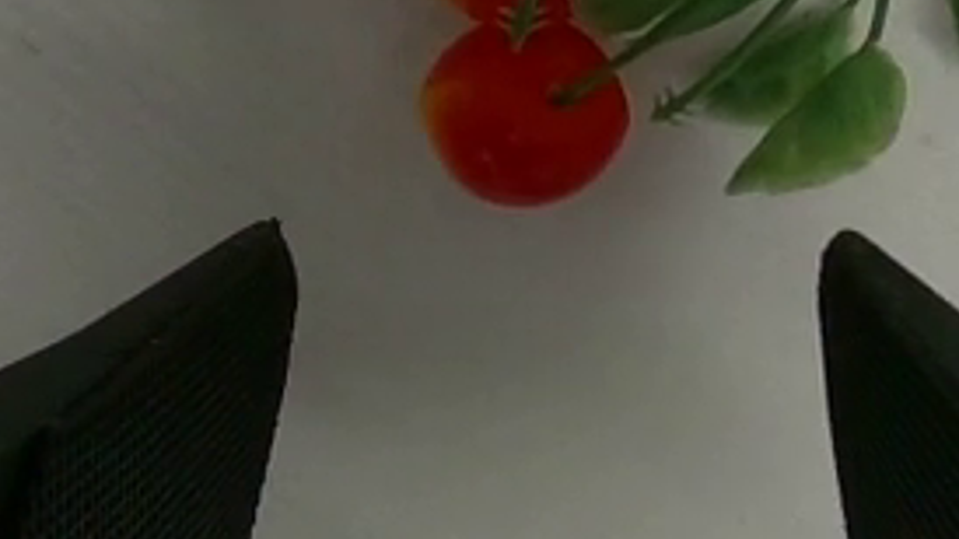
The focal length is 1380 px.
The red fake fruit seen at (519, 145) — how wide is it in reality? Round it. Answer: approximately 0.02 meters
